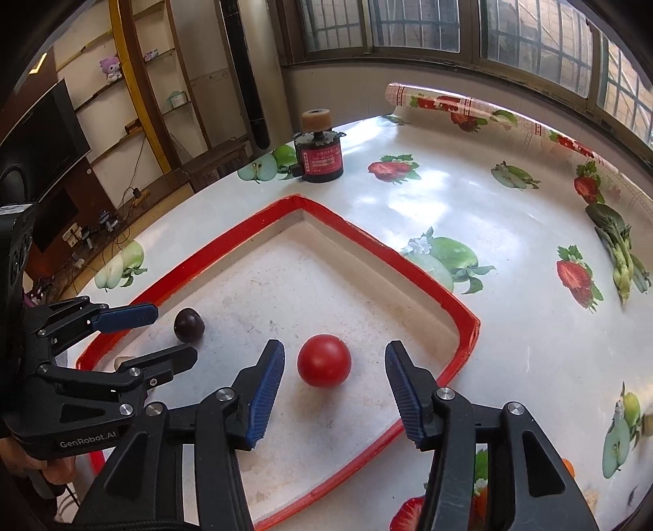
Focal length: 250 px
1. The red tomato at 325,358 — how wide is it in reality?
I'd put it at 3.1 cm.
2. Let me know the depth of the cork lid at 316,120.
Depth: 24.1 cm.
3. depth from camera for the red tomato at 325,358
Somewhere near 13.4 cm.
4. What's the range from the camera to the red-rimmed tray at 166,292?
Roughly 19.4 cm.
